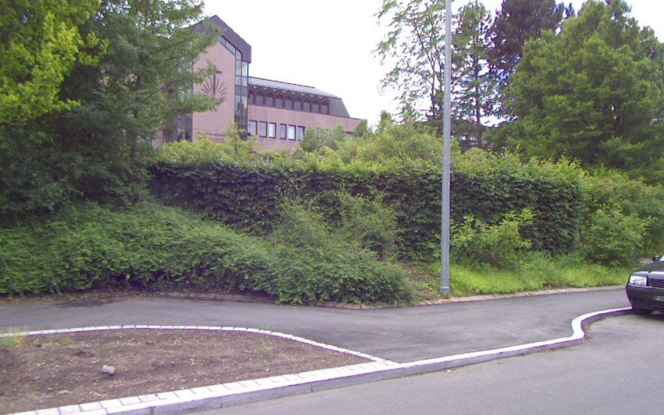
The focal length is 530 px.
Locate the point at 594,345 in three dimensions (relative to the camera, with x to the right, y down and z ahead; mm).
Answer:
(3280, 1680, 7017)

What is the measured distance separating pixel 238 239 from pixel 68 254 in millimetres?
2920

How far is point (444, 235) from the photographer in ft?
37.0

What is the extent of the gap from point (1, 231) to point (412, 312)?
6.84 metres

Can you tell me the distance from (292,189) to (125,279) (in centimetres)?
440

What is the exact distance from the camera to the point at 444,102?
10093 millimetres

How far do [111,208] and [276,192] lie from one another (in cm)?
349

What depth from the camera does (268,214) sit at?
11.6m

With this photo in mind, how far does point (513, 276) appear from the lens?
11.4m

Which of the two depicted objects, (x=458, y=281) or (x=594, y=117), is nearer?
(x=458, y=281)

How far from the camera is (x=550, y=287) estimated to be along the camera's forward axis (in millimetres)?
11718

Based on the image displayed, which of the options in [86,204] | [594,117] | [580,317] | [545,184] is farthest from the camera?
[594,117]

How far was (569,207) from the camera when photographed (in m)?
14.6

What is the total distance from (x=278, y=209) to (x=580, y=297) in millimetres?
6232

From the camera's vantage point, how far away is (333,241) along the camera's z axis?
30.7 ft

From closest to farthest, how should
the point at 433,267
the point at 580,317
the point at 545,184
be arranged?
the point at 580,317
the point at 433,267
the point at 545,184

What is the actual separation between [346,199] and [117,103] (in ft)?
15.7

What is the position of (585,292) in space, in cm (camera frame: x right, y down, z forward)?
(513, 168, 1140)

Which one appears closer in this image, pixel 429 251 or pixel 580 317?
pixel 580 317

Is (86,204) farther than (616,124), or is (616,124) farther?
(616,124)

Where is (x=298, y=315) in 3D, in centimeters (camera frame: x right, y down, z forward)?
(-49, 146, 741)

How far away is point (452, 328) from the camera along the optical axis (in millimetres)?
7143

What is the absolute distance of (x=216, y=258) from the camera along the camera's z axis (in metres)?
9.02
